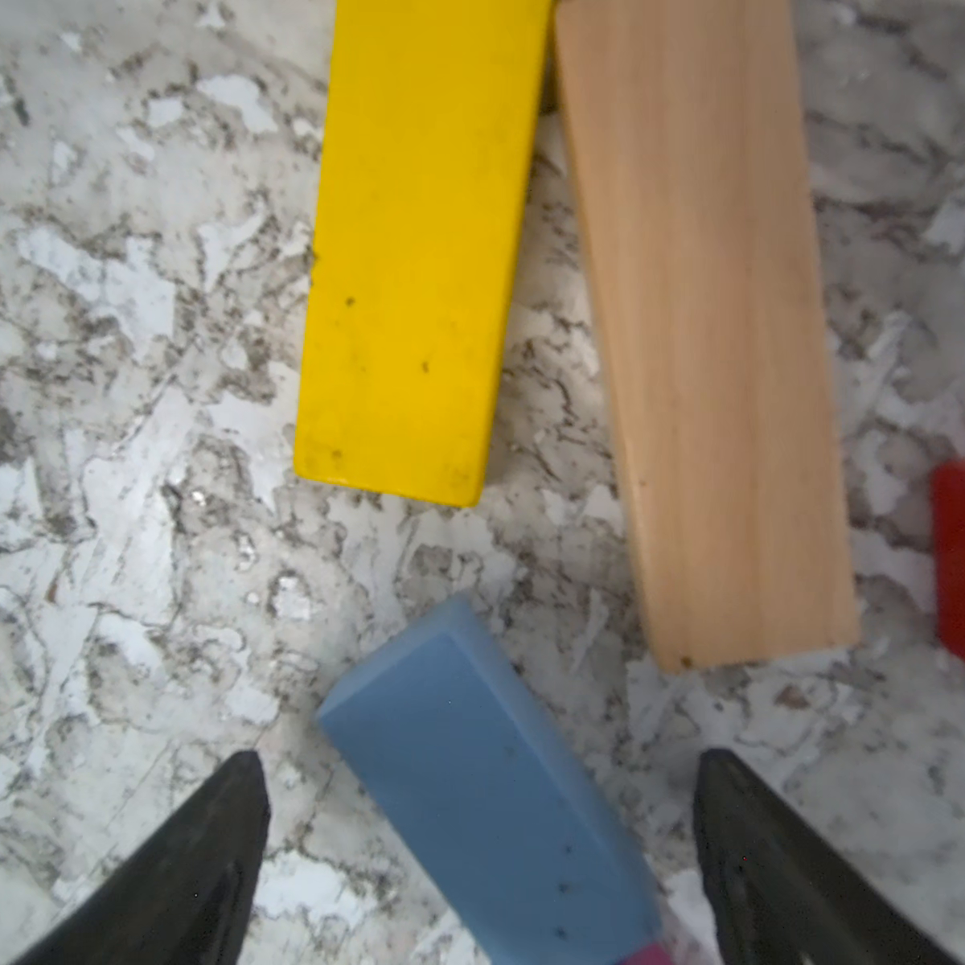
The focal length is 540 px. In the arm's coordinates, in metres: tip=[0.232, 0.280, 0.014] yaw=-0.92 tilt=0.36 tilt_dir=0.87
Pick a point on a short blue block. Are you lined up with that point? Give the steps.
Short blue block: at (433, 718)
Spot straight below the gripper: (469, 787)
Gap right in the image ≈ -0.004 m
Gap up in the image ≈ 0.017 m
Image right, in the arm's axes = (cos(yaw), sin(yaw)) = (cos(-0.92), sin(-0.92)) = (0.606, -0.796)
Image up, in the arm's axes = (-sin(yaw), cos(yaw)) = (0.796, 0.606)
Move = gap right × image right + gap up × image up = -0.004 × (0.606, -0.796) + 0.017 × (0.796, 0.606) = (0.011, 0.013) m
Target = tip + move = (0.232, 0.280) + (0.011, 0.013) = (0.243, 0.293) m
Distance to move = √(0.011² + 0.013²) = 0.017 m
Lined up (within 0.02 m)? 0.017 < 0.02, so yes
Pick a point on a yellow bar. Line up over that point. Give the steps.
Yellow bar: at (438, 68)
Spot straight below the gripper: (469, 787)
Gap right in the image ≈ -0.003 m
Gap up in the image ≈ 0.104 m
Image right, in the arm's axes = (cos(yaw), sin(yaw)) = (cos(-0.92), sin(-0.92)) = (0.606, -0.796)
Image up, in the arm's axes = (-sin(yaw), cos(yaw)) = (0.796, 0.606)
Move = gap right × image right + gap up × image up = -0.003 × (0.606, -0.796) + 0.104 × (0.796, 0.606) = (0.081, 0.065) m
Target = tip + move = (0.232, 0.280) + (0.081, 0.065) = (0.313, 0.345) m
Distance to move = √(0.081² + 0.065²) = 0.104 m
Lined up already (within 0.02 m)? 0.104 ≥ 0.02, so no
